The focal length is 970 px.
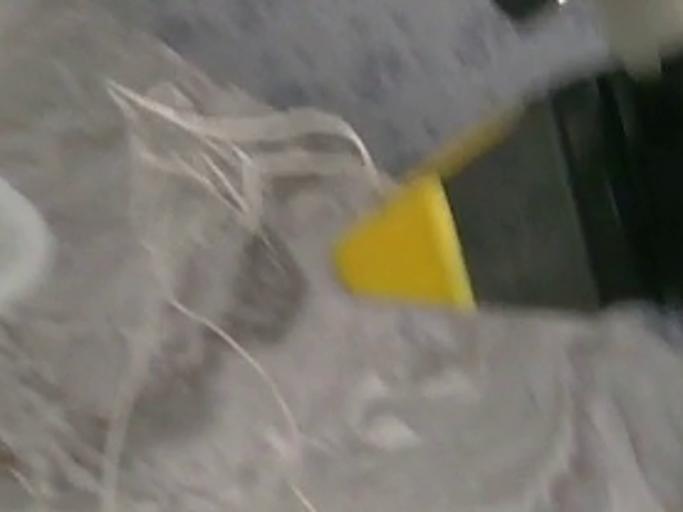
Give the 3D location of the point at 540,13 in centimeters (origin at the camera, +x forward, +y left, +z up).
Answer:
(29.0, -5.5, 6.8)

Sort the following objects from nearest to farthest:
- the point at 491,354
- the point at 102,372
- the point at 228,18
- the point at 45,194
the point at 102,372, the point at 45,194, the point at 491,354, the point at 228,18

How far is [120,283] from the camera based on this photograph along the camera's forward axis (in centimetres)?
55.2

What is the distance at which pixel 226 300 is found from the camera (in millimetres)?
576

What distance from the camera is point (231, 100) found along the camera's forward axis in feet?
2.43

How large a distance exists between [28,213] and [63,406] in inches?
4.48

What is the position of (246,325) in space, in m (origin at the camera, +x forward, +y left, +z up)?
(0.568, 0.056, -0.041)

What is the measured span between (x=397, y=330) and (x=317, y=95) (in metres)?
0.27

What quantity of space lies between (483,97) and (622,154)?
1.662ft

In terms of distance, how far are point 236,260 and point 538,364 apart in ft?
0.67

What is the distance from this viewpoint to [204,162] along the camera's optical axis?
670 mm

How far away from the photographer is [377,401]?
56.3 centimetres

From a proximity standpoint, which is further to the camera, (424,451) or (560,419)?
(560,419)

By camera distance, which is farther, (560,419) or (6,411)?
(560,419)

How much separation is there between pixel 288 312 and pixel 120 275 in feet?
0.34

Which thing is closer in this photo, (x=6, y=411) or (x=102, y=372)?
(x=6, y=411)

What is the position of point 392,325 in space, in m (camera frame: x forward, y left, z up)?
(0.619, -0.030, -0.044)

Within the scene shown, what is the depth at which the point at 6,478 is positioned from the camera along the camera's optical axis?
430mm

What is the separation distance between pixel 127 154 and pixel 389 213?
1.350 ft

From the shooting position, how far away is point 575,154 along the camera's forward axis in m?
0.26

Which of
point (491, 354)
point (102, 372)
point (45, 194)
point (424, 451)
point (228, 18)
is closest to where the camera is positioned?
point (102, 372)

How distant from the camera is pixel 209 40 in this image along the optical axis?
0.83 m

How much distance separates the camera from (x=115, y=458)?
46.3 centimetres
